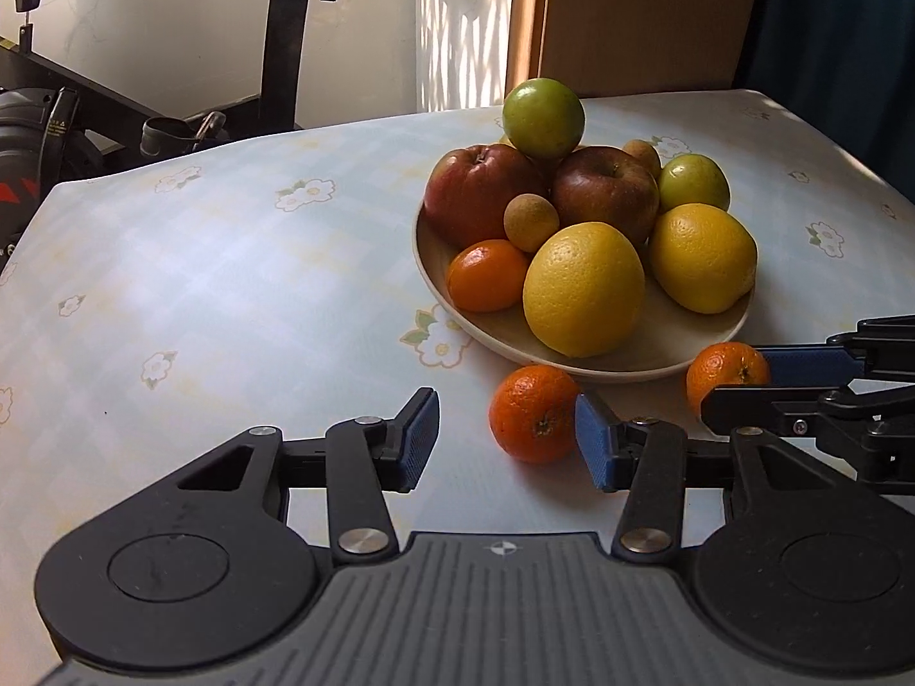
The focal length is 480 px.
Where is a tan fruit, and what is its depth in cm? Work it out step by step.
Position in the image: (530, 218)
Edge pixels: (509, 239), (548, 202)
Size in pixels = sqrt((548 - 509)^2 + (239 - 202)^2) = 54 px
Physical size: about 2.6 cm
Distance = focal length * physical size / size in pixels = 480 * 2.6 / 54 = 23.1 cm
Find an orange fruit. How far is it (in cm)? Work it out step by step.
Position in the image: (533, 403)
Edge pixels: (530, 463), (535, 365)
Size in pixels = sqrt((535 - 530)^2 + (463 - 365)^2) = 98 px
Physical size: about 3.9 cm
Distance = focal length * physical size / size in pixels = 480 * 3.9 / 98 = 19.1 cm
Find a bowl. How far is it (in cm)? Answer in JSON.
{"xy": [668, 337], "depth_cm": 24.1}
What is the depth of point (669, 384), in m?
0.225
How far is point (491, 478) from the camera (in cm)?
18.7
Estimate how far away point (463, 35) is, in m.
0.662
